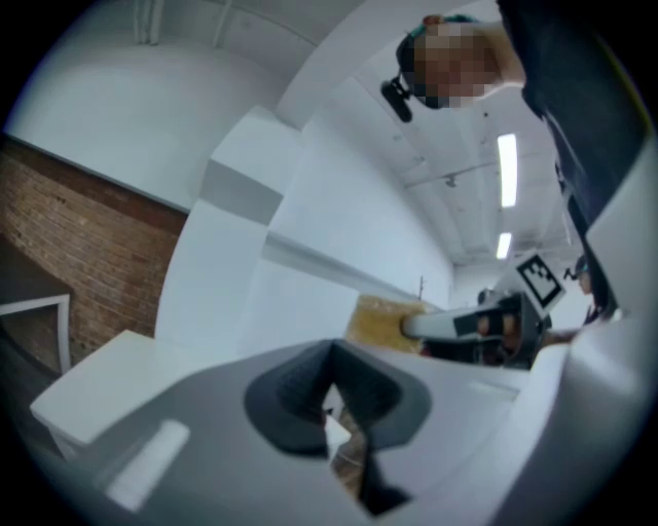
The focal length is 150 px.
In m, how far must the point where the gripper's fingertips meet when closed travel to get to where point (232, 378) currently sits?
0.08

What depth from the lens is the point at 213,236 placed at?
627 millimetres

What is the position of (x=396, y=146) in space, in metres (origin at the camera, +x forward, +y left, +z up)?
(1.470, -0.769, 1.347)

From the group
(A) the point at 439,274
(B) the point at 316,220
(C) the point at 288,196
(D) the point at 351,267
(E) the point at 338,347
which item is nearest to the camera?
(E) the point at 338,347

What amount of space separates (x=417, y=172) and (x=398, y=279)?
1433 millimetres

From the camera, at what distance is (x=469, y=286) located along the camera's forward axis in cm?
350.3

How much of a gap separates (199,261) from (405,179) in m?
2.40

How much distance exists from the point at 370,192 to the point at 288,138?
94.8cm

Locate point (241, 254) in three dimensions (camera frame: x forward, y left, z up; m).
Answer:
(0.708, 0.441, 0.040)

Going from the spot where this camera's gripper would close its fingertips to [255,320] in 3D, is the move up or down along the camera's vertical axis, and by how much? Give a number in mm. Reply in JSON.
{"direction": "down", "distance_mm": 301}

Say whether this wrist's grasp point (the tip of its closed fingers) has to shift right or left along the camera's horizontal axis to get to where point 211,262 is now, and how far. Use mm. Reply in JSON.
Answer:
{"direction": "left", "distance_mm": 559}

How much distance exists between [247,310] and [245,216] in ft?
1.78

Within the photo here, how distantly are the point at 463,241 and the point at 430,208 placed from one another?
171.6 cm

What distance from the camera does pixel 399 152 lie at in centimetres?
153.2

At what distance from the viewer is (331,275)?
1.25 meters

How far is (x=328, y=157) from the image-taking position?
1.11m

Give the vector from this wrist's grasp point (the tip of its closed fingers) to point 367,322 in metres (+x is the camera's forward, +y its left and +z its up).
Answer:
(0.046, -0.032, -0.010)

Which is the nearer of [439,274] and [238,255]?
[238,255]

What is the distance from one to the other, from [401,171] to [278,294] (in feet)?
6.84

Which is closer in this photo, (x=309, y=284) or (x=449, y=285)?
(x=309, y=284)

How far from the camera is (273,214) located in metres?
0.76

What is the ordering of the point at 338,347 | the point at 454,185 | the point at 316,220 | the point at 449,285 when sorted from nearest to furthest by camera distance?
1. the point at 338,347
2. the point at 316,220
3. the point at 454,185
4. the point at 449,285

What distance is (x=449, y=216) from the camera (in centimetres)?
227.0

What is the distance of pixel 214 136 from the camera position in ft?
2.05

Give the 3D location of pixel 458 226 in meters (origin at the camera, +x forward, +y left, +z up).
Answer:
(2.596, -2.612, 0.731)

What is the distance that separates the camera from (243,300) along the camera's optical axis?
0.70 metres

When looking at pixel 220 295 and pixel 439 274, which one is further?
pixel 439 274
